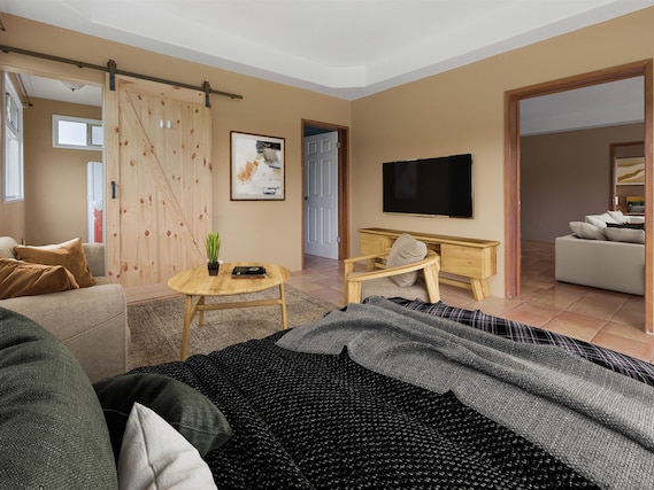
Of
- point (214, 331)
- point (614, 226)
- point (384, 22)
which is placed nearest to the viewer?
point (214, 331)

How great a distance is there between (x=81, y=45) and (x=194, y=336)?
10.2ft

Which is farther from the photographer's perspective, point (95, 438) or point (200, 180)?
point (200, 180)

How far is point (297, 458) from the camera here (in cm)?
79

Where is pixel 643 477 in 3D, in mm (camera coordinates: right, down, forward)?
(598, 442, 707)

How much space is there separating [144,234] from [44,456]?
13.4ft

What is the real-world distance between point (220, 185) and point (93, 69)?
170cm

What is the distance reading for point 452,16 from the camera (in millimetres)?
3830

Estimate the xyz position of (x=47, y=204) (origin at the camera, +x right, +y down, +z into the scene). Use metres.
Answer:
(-4.36, -0.63, 5.88)

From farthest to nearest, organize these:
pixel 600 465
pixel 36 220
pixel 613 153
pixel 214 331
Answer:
pixel 613 153, pixel 36 220, pixel 214 331, pixel 600 465

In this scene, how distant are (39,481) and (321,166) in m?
6.44

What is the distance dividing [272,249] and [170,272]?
4.68 ft

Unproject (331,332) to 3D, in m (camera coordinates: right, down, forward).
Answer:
(0.02, 0.35, 1.48)

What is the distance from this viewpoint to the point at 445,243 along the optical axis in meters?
4.29

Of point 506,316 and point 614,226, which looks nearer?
point 506,316

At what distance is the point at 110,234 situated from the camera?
3.89 m

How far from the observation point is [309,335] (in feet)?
4.77

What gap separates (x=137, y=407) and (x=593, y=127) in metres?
9.63

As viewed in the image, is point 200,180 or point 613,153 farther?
point 613,153

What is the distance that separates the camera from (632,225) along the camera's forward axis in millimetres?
4876

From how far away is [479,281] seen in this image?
410 centimetres

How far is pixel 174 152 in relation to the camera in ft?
13.8

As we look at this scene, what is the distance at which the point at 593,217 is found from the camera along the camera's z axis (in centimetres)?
517
